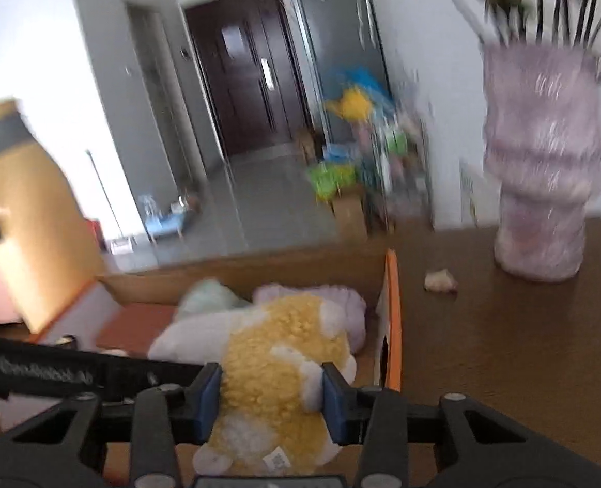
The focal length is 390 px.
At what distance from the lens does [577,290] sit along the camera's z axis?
0.322m

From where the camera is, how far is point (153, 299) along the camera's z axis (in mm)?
395

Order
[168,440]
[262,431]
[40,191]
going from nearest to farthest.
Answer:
[168,440]
[262,431]
[40,191]

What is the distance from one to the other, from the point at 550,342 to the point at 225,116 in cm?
471.8

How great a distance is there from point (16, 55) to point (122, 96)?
1010mm

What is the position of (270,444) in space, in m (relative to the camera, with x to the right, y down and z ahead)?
(-0.011, 0.077, 0.134)

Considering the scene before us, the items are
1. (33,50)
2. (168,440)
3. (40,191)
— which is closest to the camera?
(168,440)

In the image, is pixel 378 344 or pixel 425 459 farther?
pixel 378 344

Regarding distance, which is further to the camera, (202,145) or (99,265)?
(202,145)

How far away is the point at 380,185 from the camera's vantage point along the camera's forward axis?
6.650ft

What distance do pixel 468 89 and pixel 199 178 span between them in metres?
3.438

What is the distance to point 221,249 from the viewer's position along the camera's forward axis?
247.0cm

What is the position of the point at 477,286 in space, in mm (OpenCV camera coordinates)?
(184, 41, 368)

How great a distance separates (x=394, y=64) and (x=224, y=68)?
2.708 m

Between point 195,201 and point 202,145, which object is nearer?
point 195,201

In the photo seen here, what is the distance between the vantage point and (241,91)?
4.397 m

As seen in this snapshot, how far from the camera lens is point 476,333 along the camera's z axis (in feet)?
1.014

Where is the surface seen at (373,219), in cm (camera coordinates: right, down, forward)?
(41.7, -14.4, 218.0)

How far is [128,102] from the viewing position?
2.759m

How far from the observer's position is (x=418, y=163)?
1878 mm

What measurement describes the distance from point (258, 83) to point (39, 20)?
8.946 feet

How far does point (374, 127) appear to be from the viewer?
1.909 meters

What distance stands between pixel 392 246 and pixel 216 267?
0.742ft
